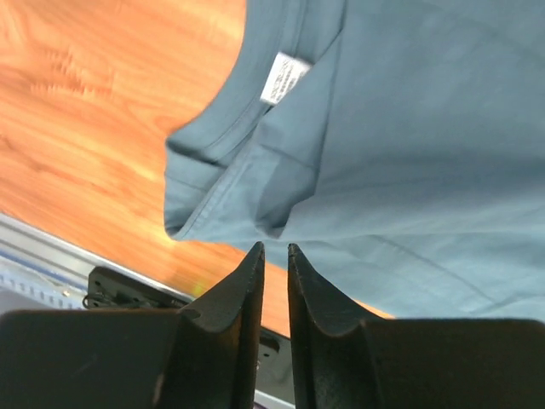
<question>hey, in this photo is the white label on the left or right side of the shirt at (409,153)?</question>
<answer>left</answer>
<question>As seen in the frame, should the shirt at (409,153) be carried up or down to reach the white label?</question>
<answer>up</answer>
<question>With a forward move of 200 millimeters, do the fingertips end up short of where they'd be level with the white label?</question>
<answer>No.</answer>
<question>i'm wondering: would 39 millimeters forward take the fingertips past the shirt at (409,153)?</question>
<answer>No.</answer>
